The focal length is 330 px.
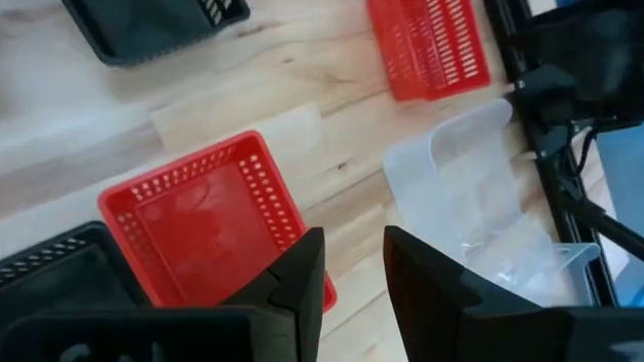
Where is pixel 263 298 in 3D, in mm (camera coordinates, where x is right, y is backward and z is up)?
(-11, -61, -22)

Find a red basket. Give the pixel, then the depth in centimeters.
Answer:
(202, 227), 27.8 centimeters

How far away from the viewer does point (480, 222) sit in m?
0.45

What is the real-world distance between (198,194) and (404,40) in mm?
262

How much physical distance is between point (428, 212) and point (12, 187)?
1.270 ft

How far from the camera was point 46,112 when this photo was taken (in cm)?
24.2

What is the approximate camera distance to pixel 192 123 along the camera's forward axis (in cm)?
28.7

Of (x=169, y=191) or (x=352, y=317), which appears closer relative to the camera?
(x=169, y=191)

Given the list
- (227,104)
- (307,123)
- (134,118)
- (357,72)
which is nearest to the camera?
(134,118)

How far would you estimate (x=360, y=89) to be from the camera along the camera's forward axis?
370 mm

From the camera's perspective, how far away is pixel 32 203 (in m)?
0.23

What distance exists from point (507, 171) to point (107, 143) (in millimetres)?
488

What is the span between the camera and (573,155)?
51.4cm

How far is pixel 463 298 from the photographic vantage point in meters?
0.06

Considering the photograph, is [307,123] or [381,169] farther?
[381,169]

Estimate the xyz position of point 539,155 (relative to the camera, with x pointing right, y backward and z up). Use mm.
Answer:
(321, -487, 37)

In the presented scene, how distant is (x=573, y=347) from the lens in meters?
0.04

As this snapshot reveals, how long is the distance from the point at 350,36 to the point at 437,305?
354mm
